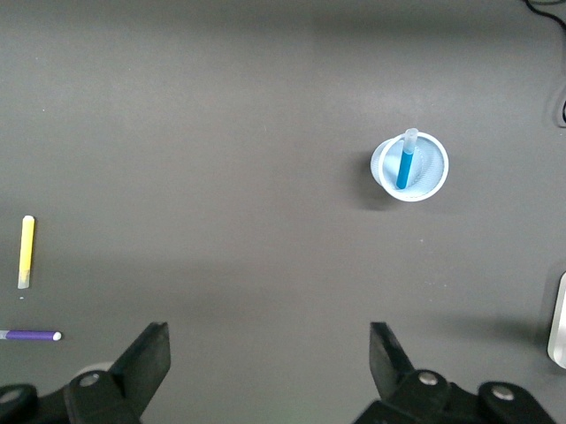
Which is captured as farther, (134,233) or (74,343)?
(74,343)

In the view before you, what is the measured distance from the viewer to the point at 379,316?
1.877 ft

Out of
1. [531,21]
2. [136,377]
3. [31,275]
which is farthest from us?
[31,275]

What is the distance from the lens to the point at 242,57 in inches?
20.95

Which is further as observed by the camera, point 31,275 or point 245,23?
point 31,275

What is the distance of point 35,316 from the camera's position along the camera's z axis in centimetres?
61.8

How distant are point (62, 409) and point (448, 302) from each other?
57.7 cm

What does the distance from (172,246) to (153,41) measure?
0.331m

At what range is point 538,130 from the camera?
0.515 metres

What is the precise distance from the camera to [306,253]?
0.566m

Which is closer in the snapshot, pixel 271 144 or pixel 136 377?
pixel 136 377

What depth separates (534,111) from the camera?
0.512m

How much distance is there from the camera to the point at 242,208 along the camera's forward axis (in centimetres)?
56.4

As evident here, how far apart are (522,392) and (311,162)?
18.57 inches

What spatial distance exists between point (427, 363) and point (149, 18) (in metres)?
0.724

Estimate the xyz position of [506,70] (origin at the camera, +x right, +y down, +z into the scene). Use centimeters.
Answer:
(33.1, -21.5, 50.7)

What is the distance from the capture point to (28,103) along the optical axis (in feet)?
1.854

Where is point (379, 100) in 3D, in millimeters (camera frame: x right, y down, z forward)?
(146, -175, 526)

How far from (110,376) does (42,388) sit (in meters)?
0.719

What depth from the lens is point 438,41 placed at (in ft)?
1.670

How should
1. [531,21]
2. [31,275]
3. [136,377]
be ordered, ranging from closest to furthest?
[136,377]
[531,21]
[31,275]

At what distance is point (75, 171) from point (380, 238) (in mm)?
522

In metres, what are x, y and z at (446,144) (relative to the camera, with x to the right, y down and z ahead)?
(0.249, -0.107, 0.528)
